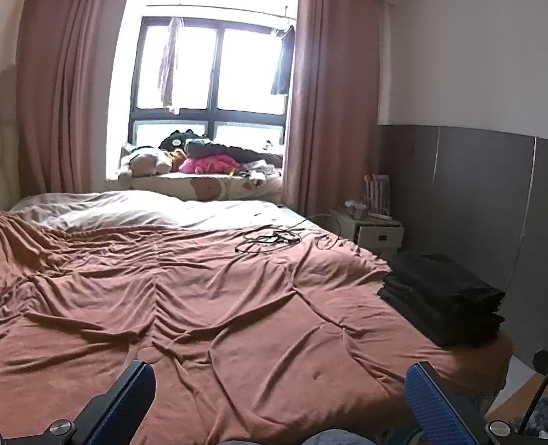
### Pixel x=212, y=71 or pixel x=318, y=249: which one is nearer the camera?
pixel x=318, y=249

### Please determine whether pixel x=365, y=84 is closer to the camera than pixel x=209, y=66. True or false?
true

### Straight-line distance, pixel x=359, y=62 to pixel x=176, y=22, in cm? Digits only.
140

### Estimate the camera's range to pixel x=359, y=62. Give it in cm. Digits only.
195

